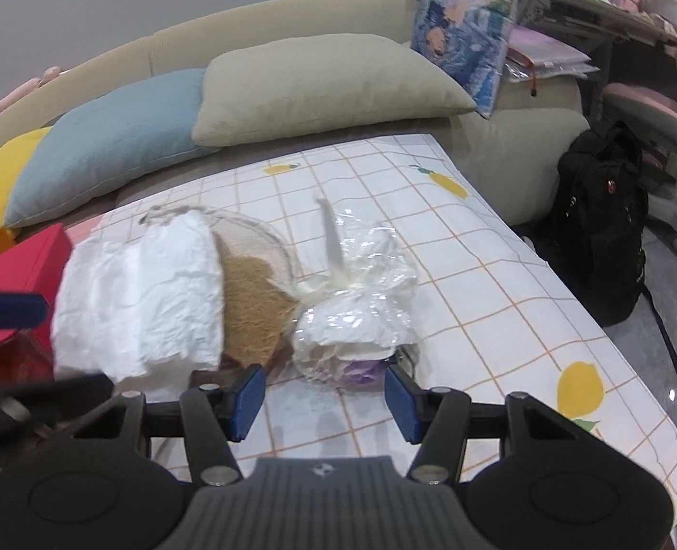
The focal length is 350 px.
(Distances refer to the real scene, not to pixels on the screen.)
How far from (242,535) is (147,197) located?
20.95 inches

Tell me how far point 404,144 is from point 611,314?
24.75 inches

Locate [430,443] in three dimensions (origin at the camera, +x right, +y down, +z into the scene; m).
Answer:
(0.020, 0.036, 0.068)

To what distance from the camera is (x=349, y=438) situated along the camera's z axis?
0.663 feet

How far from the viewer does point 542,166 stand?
2.136 ft

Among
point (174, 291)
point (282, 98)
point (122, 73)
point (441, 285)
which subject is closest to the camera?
point (174, 291)

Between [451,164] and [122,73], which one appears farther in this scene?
[122,73]

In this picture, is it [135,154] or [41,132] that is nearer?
[135,154]

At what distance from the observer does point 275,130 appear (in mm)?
499

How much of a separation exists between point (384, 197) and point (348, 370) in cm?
23.5

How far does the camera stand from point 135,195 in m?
0.518

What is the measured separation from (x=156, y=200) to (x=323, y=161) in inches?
9.42

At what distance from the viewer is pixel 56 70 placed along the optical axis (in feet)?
2.950

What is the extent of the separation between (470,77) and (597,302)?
541mm

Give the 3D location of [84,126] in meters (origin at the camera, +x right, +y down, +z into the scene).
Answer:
(-0.483, -0.292, 0.517)

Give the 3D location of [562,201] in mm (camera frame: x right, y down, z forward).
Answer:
(460, -153, 621)

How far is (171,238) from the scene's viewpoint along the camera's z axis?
22.7cm

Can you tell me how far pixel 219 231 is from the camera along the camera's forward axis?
257mm

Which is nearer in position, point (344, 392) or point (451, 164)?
point (344, 392)

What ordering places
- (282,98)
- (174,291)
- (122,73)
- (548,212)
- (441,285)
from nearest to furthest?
(174,291), (441,285), (282,98), (548,212), (122,73)

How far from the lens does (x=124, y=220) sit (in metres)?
0.425

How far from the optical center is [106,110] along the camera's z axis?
21.40 inches

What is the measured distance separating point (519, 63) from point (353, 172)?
51.0 centimetres
